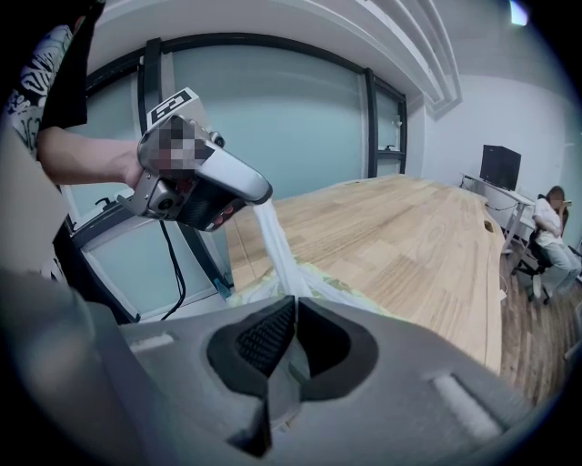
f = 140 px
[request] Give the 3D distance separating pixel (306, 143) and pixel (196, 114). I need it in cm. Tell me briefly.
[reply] The straight-line distance between pixel (306, 143) and pixel (196, 114) is 100.7 cm.
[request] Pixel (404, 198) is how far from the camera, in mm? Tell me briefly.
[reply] The z-distance from the camera to pixel (404, 198) is 468 mm.
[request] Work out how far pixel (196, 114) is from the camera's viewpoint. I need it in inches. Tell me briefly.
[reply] Pixel (196, 114) lies at roughly 4.4 in from the camera.
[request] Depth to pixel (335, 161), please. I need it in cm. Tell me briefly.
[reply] Pixel (335, 161) is at a depth of 114.7 cm.
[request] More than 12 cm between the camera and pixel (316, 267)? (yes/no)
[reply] yes
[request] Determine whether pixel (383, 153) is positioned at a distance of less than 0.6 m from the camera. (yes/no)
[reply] no
